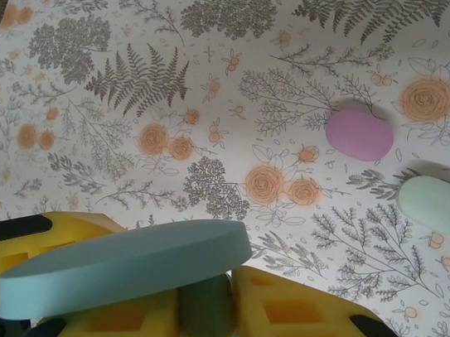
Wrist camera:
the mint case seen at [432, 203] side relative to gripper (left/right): Right.
